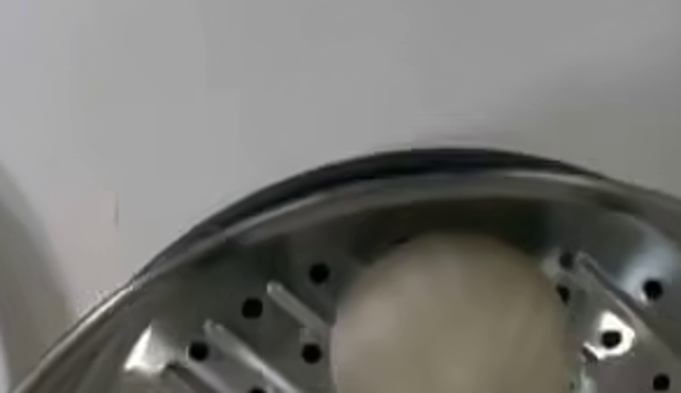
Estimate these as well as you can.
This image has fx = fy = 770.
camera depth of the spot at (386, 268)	243 mm
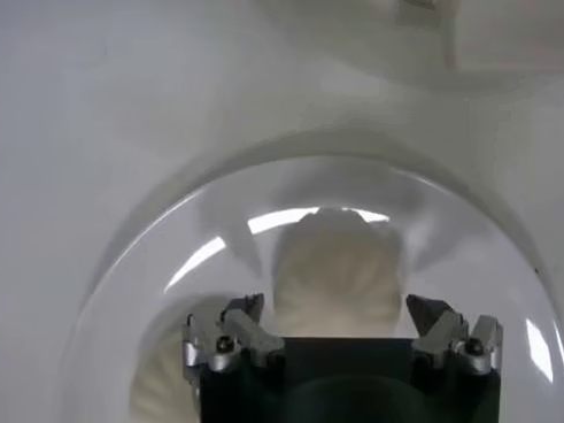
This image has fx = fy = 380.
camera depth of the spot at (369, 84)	255 mm
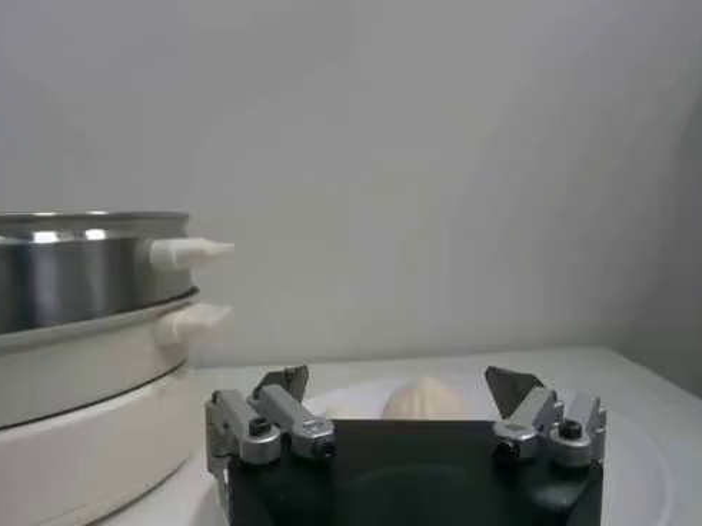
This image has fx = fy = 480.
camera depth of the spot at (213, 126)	686 mm
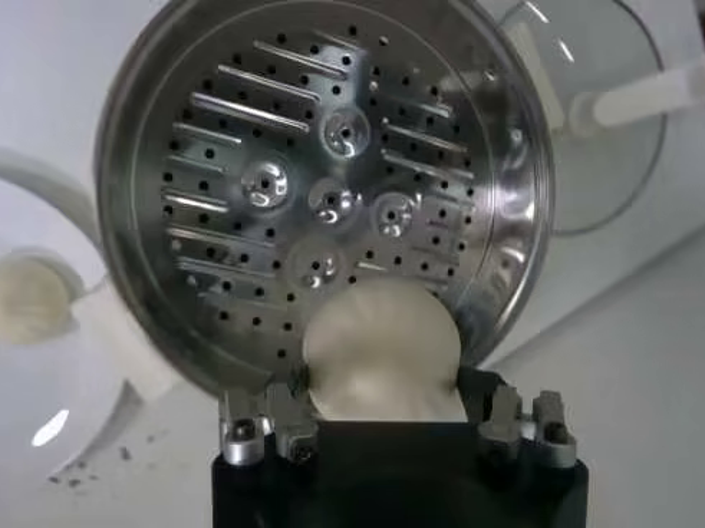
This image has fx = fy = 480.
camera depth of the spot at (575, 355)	592 mm
